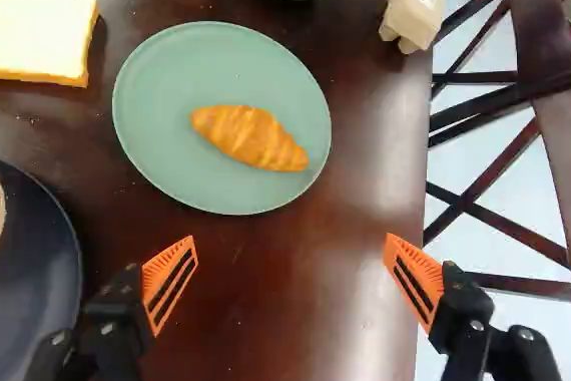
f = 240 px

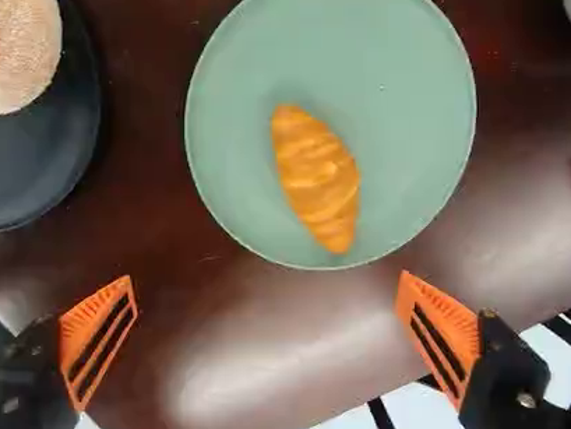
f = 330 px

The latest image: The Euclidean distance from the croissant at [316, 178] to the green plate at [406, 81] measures 11.9 cm.
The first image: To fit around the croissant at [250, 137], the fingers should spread 6.4 cm.
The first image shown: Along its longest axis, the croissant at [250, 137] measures 14.1 cm.
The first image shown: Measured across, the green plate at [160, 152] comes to 25.6 cm.
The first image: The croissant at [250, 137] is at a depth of 26.3 cm.
